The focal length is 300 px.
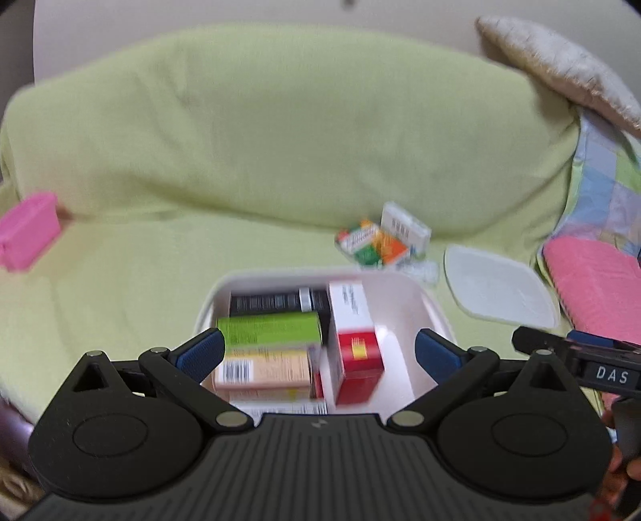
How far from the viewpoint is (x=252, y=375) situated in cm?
29.4

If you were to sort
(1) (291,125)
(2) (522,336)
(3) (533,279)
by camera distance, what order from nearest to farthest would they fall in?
1. (2) (522,336)
2. (1) (291,125)
3. (3) (533,279)

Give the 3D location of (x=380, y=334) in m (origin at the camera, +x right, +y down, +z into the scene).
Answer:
(0.088, 0.107, 0.449)

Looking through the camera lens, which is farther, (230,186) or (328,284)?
(230,186)

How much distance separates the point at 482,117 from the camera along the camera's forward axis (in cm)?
48.7

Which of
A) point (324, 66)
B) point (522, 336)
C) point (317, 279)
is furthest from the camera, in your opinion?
point (324, 66)

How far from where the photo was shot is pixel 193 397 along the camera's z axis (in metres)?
0.068

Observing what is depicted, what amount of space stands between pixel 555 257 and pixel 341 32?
27.61 inches

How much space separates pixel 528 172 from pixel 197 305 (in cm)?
73.5

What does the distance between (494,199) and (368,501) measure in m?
0.692

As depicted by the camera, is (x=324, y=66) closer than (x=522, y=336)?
No

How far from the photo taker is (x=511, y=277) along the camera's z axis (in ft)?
1.964

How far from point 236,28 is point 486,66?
528 millimetres

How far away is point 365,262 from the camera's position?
21.87 inches

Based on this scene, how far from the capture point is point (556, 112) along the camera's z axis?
1.452ft

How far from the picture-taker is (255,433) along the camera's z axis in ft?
0.178

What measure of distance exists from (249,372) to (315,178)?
425 millimetres

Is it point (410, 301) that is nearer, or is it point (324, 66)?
point (410, 301)

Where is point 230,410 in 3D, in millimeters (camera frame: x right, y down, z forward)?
(-22, 35, 64)

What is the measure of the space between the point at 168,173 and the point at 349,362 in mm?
595

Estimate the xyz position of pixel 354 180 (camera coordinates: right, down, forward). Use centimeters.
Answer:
(6.2, -17.0, 59.2)

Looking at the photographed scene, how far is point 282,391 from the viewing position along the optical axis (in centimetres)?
29.2

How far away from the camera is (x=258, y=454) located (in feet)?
0.155
